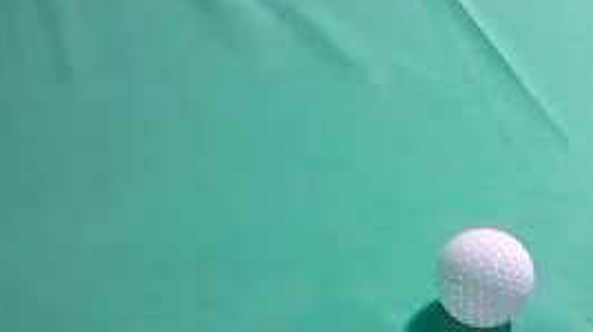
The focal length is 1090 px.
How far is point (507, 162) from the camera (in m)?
0.52
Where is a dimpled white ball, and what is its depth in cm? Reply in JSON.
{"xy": [483, 271], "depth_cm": 41.4}
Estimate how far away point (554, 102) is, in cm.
56.0
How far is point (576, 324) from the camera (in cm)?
44.7
